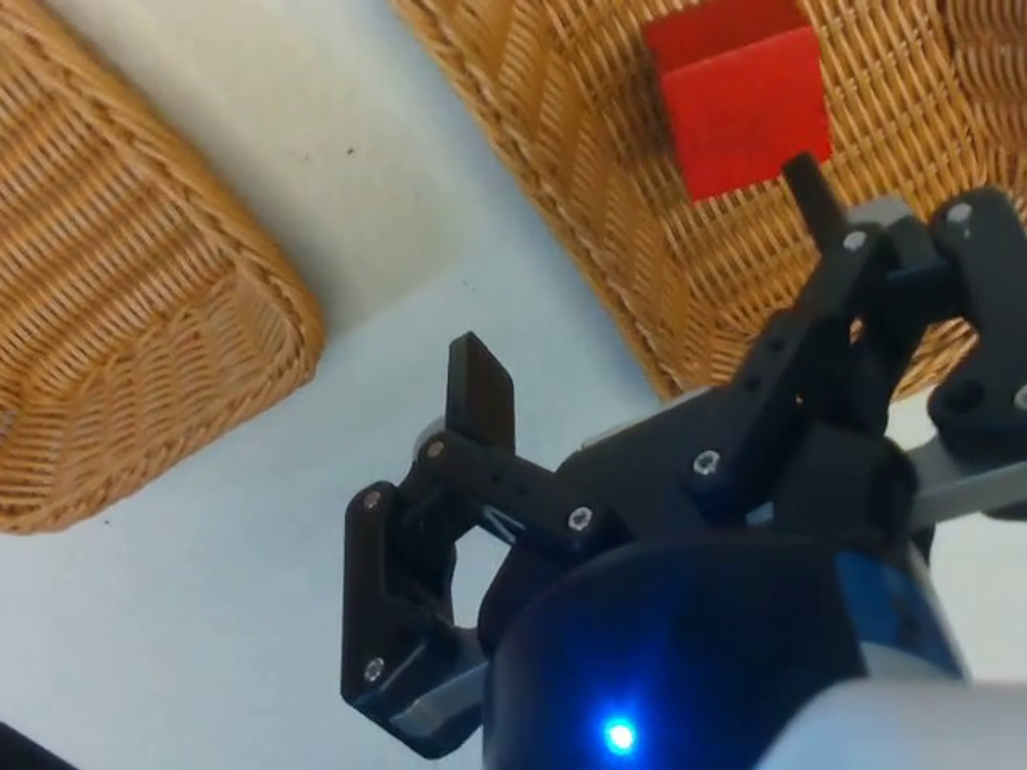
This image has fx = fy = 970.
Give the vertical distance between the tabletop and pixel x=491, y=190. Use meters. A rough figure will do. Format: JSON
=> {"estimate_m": 0.00}
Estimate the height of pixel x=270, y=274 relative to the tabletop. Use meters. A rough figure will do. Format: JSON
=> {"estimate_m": 0.06}
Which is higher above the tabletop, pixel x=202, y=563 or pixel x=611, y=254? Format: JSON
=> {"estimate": "pixel x=611, y=254"}
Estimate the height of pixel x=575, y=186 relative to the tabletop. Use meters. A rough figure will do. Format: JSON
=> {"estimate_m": 0.05}
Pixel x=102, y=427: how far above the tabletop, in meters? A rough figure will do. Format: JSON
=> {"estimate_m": 0.04}
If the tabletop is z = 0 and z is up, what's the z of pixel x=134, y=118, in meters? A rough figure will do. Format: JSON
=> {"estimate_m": 0.06}
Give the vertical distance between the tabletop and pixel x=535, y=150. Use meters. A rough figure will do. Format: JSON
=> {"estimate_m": 0.06}
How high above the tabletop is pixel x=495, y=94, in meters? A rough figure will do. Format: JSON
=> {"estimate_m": 0.07}
